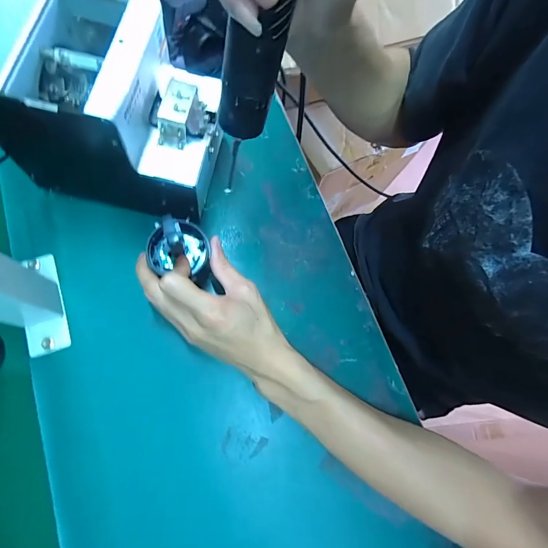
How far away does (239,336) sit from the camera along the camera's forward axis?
0.278 meters

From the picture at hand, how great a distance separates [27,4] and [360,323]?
0.403 meters

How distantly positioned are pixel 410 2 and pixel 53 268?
0.778 meters

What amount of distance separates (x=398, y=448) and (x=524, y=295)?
0.151 meters

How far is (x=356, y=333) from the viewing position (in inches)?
14.25

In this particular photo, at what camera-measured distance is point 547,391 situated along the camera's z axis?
0.270 meters

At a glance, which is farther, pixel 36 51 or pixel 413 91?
pixel 413 91

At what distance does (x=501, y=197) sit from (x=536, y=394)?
157mm

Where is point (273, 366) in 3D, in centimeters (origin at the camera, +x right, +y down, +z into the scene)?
(-0.2, 8.0, 28.7)

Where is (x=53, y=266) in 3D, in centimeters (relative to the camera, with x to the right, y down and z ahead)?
(-23.3, -0.8, 32.7)

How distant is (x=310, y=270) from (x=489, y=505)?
0.241 m

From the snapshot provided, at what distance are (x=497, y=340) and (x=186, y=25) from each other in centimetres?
47.6

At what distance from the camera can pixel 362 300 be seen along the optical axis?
0.373 meters

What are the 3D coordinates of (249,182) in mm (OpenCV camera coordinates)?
(-31, -106, 387)

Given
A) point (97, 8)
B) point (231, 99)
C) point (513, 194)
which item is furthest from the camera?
point (97, 8)

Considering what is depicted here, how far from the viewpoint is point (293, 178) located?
402 mm

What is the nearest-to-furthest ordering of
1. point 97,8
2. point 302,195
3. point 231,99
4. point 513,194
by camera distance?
point 231,99, point 513,194, point 97,8, point 302,195

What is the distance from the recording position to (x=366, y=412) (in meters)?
0.296

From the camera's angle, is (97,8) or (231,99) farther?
(97,8)

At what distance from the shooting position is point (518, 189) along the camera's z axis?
23.9cm

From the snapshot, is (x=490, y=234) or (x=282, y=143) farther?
(x=282, y=143)

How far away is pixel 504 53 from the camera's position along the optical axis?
0.240 metres

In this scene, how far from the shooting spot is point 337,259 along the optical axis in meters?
0.380
